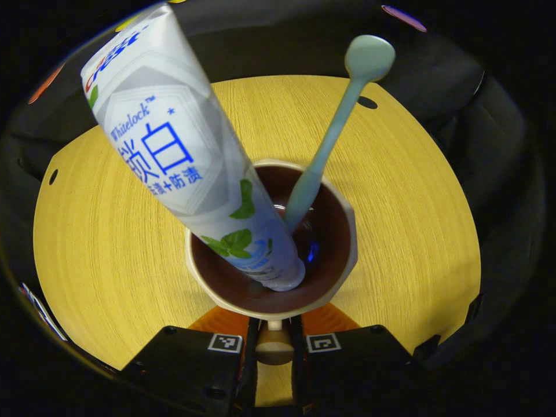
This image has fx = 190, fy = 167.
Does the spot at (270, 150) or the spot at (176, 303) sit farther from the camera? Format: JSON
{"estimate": "spot at (270, 150)"}
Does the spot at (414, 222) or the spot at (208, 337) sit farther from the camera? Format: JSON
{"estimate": "spot at (414, 222)"}
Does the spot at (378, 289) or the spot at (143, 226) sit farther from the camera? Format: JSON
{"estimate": "spot at (143, 226)"}
